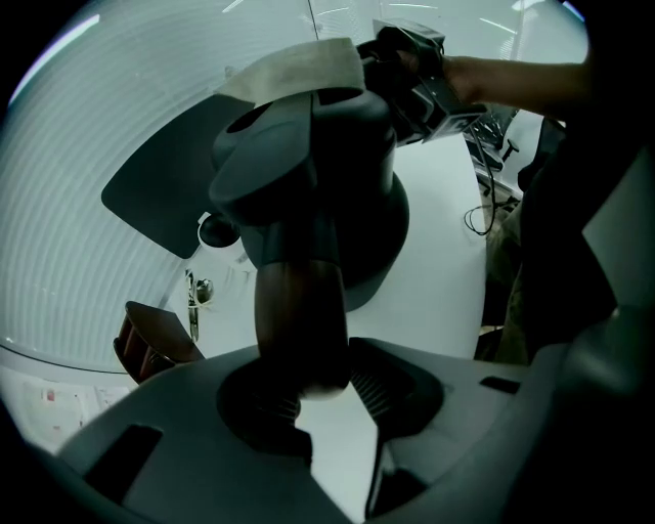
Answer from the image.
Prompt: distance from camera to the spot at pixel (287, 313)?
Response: 2.2 in or so.

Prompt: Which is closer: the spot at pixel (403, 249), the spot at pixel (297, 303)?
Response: That's the spot at pixel (297, 303).

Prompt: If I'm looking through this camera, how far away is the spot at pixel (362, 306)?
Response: About 8.6 in.

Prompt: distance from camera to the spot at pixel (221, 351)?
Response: The camera is 8.5 in from the spot at pixel (221, 351).

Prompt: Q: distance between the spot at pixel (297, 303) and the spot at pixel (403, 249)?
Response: 9.5 in or so.

